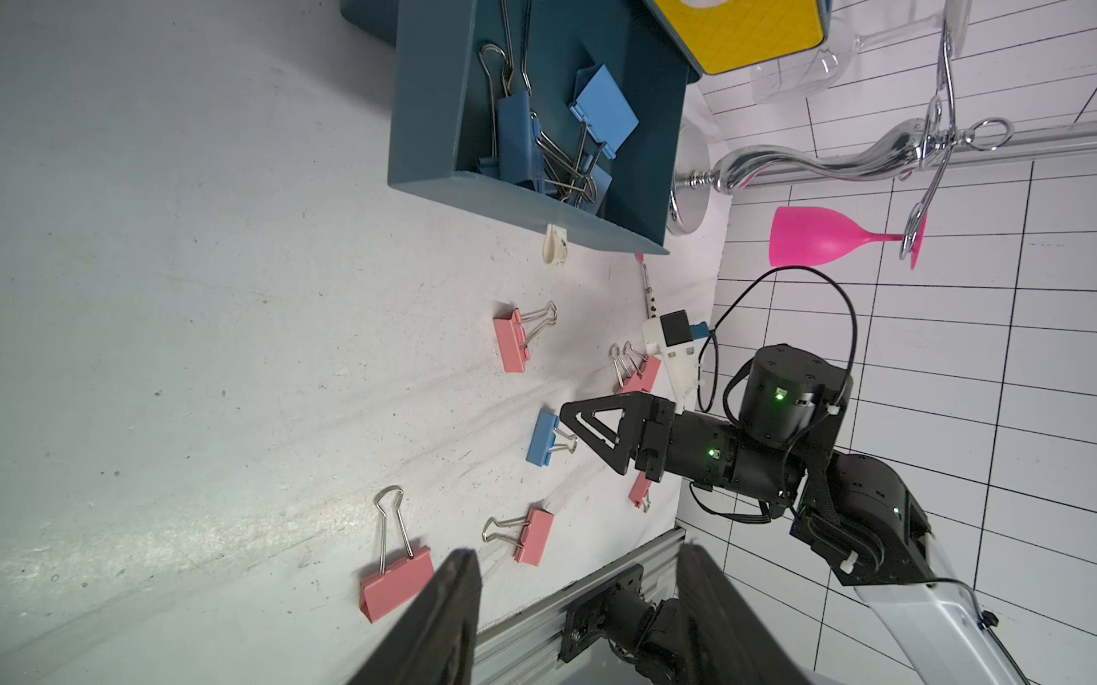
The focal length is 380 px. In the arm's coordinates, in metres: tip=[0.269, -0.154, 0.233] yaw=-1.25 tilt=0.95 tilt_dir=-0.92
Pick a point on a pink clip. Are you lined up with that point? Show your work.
Pink clip: at (512, 336)
Where the gripper would land if it went straight down: (268, 390)
Error right in the image ≈ 0.176 m
Error up in the image ≈ 0.006 m
Image right, in the arm's axes = (cos(yaw), sin(yaw)) = (cos(-1.25), sin(-1.25)) = (0.315, -0.949)
Image up, in the arm's axes = (-sin(yaw), cos(yaw)) = (0.949, 0.315)
Move = error right × image right + error up × image up = 0.176 × (0.315, -0.949) + 0.006 × (0.949, 0.315) = (0.061, -0.165) m
New position = tip + move = (0.269, -0.154) + (0.061, -0.165) = (0.330, -0.319) m
Length of the move = √(0.061² + (-0.165)²) = 0.176 m
Lined up (within 0.02 m)? 0.176 ≥ 0.02, so no
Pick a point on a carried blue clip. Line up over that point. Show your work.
Carried blue clip: at (543, 446)
Where the gripper would land if it went straight down: (268, 390)
Error right in the image ≈ 0.219 m
Error up in the image ≈ -0.111 m
Image right, in the arm's axes = (cos(yaw), sin(yaw)) = (cos(-1.25), sin(-1.25)) = (0.315, -0.949)
Image up, in the arm's axes = (-sin(yaw), cos(yaw)) = (0.949, 0.315)
Move = error right × image right + error up × image up = 0.219 × (0.315, -0.949) + (-0.111) × (0.949, 0.315) = (-0.036, -0.243) m
New position = tip + move = (0.269, -0.154) + (-0.036, -0.243) = (0.233, -0.397) m
Length of the move = √((-0.036)² + (-0.243)²) = 0.246 m
Lined up before the move (within 0.02 m)? 0.246 ≥ 0.02, so no
